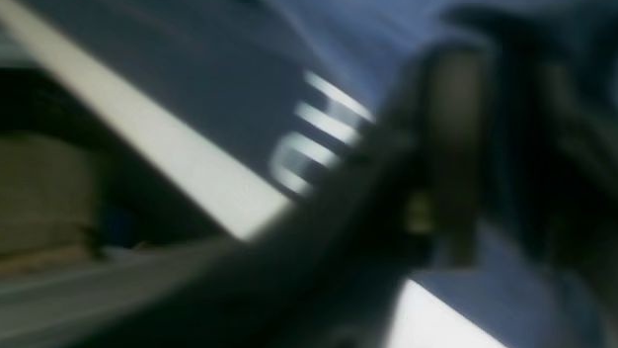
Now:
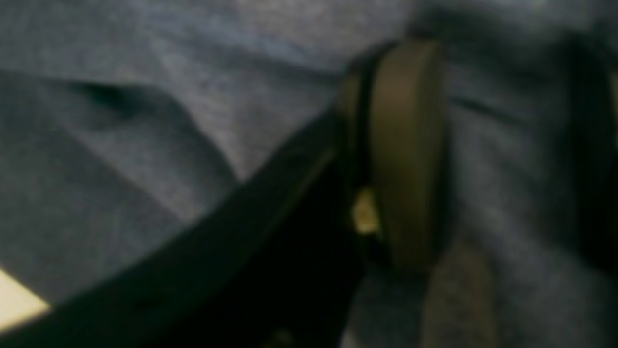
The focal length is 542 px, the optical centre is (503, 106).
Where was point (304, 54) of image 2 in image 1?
out of view
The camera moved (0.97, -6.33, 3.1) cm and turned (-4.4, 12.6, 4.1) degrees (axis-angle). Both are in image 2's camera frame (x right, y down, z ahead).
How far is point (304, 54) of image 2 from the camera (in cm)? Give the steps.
Same point in image 1: out of view, so can't triangulate
Depth ≈ 11.2 cm
